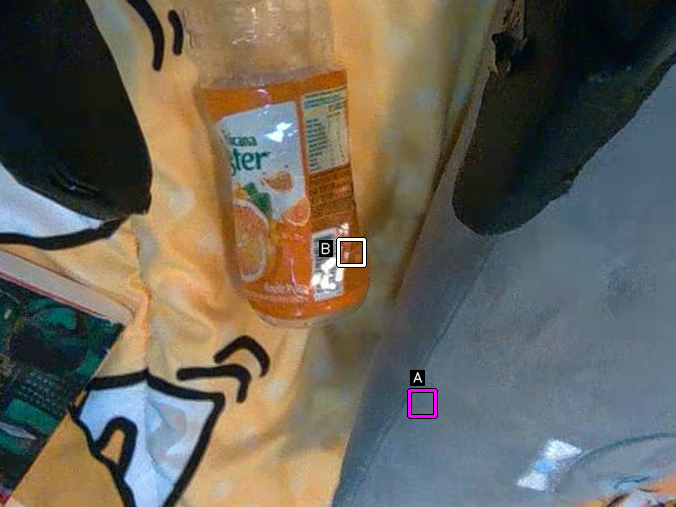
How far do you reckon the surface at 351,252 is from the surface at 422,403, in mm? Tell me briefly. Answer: Measured in 3D, the distance from the surface at 351,252 to the surface at 422,403 is 65 millimeters.
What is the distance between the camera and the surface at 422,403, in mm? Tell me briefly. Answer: Along the camera's viewing axis, the surface at 422,403 is 179 millimeters out.
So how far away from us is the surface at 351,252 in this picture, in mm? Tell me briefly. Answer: The z-distance from the camera to the surface at 351,252 is 203 millimeters.
